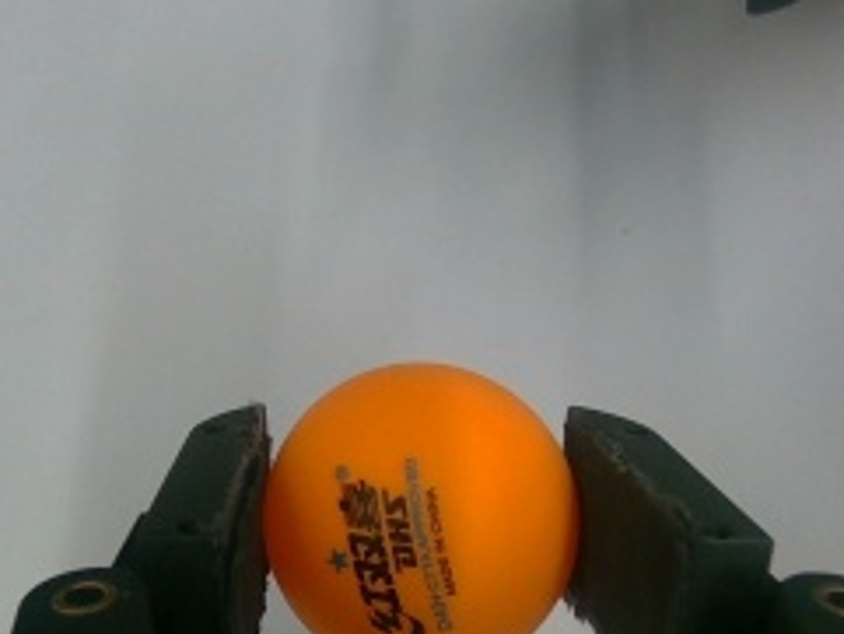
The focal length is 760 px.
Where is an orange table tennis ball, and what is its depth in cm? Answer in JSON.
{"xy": [418, 502], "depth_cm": 7.4}
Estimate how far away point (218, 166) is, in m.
0.305
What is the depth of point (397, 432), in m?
0.077
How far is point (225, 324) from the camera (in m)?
0.286
